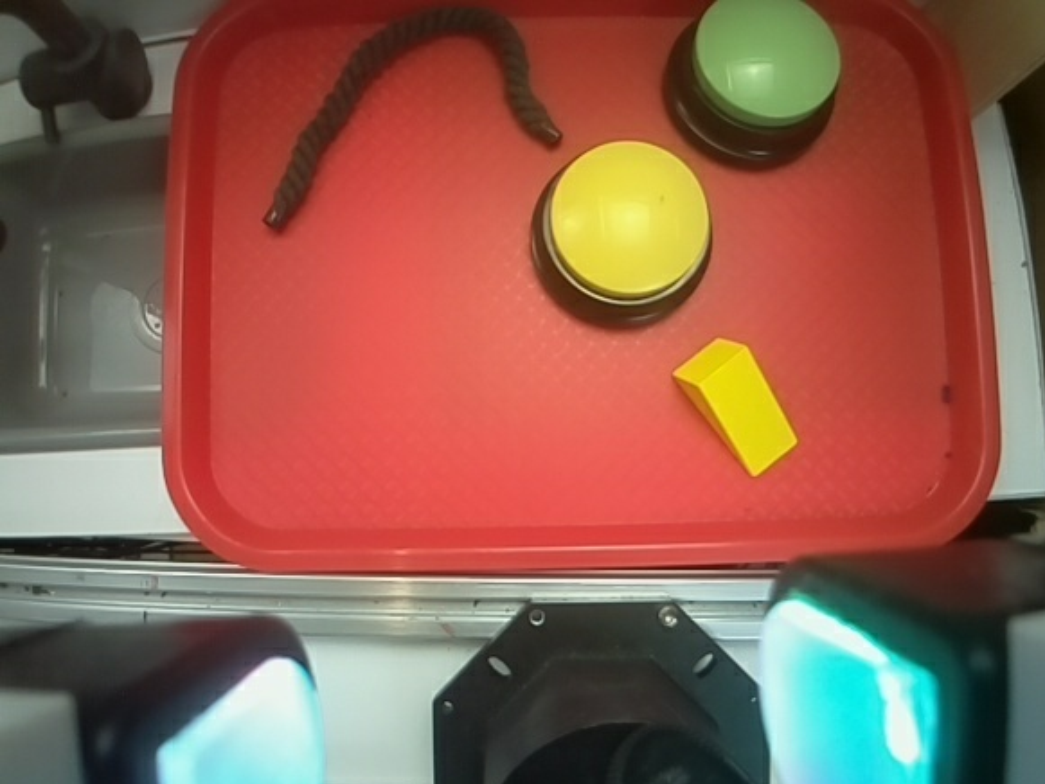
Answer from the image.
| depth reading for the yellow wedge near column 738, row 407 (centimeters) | 28 |
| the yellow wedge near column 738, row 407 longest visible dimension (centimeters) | 6 |
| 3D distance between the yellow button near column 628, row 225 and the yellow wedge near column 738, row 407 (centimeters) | 10 |
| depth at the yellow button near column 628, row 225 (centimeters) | 26 |
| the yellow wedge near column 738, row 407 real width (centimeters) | 3 |
